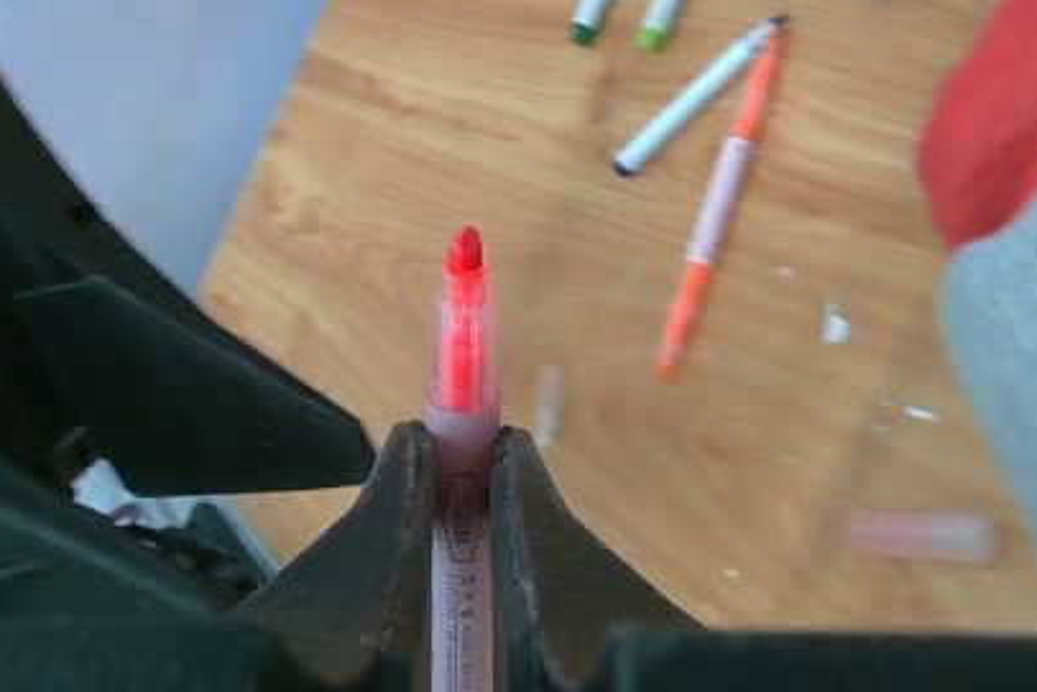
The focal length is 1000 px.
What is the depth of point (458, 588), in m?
0.14
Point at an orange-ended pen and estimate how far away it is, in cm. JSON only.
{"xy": [719, 208], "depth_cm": 36.1}
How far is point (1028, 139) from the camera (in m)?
0.27
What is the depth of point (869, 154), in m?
0.33
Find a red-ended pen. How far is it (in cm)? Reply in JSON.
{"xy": [463, 394], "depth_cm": 13.5}
